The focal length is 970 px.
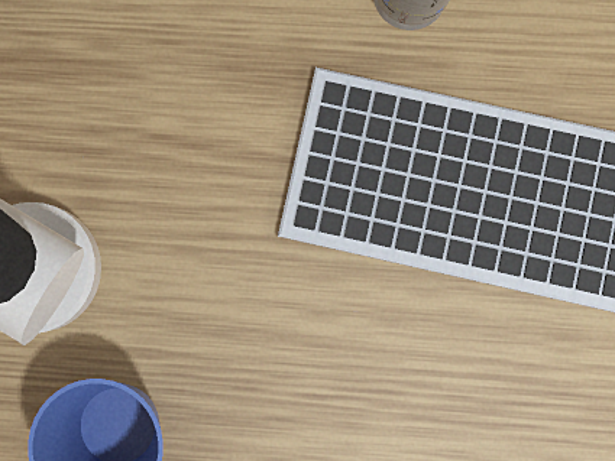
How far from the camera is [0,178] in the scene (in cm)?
72.4

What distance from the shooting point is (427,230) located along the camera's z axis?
72.3 centimetres

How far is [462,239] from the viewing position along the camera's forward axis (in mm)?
724

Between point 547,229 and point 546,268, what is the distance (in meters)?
0.028

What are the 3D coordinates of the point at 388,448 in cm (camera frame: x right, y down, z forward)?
(5.9, 16.0, 72.7)

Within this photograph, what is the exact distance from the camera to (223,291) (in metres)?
0.727

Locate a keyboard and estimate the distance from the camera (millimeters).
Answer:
(567,213), 725 millimeters

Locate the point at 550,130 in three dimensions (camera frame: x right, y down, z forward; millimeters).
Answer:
(178, -74, 731)

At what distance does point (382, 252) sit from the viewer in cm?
72.0

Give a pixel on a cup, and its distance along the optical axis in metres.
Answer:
(96, 447), 0.713 metres

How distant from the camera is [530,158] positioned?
0.726m

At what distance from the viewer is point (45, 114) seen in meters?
0.729

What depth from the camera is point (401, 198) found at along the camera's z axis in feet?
2.373
